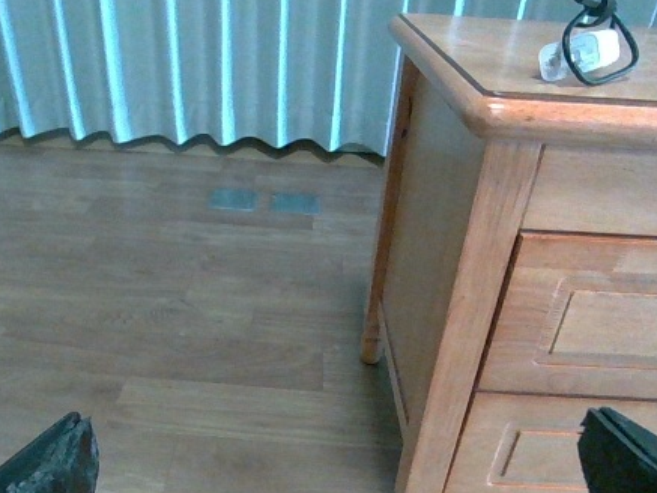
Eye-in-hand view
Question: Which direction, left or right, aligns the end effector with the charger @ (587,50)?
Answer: right

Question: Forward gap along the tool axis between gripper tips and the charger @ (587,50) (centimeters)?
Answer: 34.4

